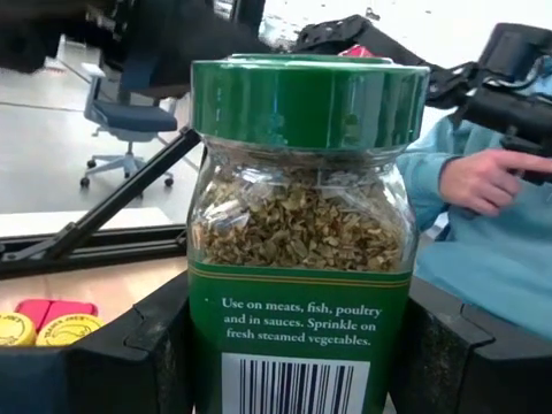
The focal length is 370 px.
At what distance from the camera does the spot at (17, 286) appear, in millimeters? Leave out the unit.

427

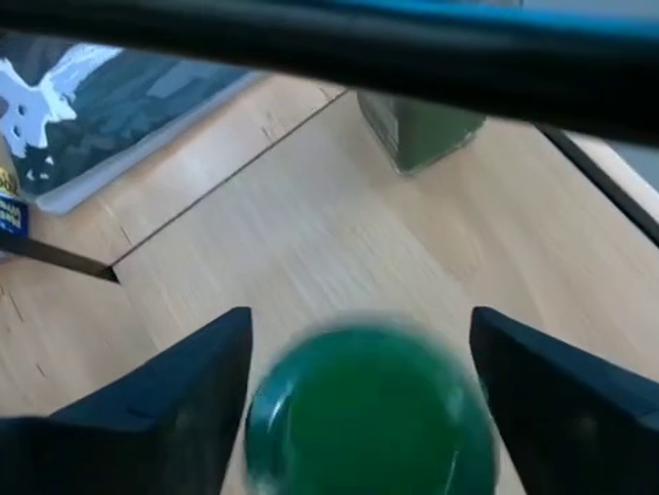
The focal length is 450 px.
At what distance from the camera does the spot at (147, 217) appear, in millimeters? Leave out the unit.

267

